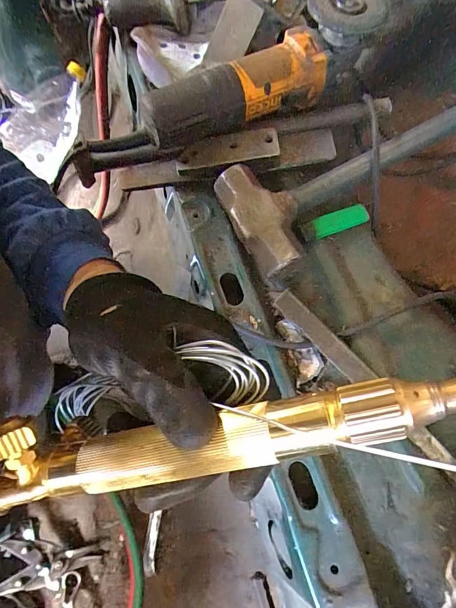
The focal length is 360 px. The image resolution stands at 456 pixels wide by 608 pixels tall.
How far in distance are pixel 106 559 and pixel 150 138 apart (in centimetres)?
60.2

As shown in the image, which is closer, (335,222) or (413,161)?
(335,222)

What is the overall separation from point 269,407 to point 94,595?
59.1 cm

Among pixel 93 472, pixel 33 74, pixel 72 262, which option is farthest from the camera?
pixel 33 74

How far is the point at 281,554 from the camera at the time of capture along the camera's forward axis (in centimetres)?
35.2

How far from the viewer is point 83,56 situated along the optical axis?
669mm

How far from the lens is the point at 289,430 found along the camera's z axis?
0.16m

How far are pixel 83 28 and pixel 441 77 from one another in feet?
2.01

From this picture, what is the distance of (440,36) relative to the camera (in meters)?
0.57

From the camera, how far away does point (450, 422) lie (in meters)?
0.33

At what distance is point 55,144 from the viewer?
30.51 inches

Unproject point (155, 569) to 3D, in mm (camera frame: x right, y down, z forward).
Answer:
(-104, 383, 529)

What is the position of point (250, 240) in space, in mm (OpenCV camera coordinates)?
(24, -65, 365)

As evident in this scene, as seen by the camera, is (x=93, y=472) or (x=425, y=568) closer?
(x=93, y=472)

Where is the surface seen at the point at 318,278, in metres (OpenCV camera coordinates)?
(0.095, -0.027, 0.375)

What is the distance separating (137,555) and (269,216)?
1.551 feet

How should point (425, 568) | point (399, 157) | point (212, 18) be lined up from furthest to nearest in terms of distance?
point (212, 18), point (399, 157), point (425, 568)

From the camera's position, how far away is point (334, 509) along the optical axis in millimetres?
308

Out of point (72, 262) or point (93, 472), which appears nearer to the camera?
point (93, 472)

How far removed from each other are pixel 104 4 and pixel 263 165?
359 mm

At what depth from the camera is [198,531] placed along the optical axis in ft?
1.64

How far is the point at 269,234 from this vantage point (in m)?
0.35

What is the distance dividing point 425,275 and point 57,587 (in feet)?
2.34
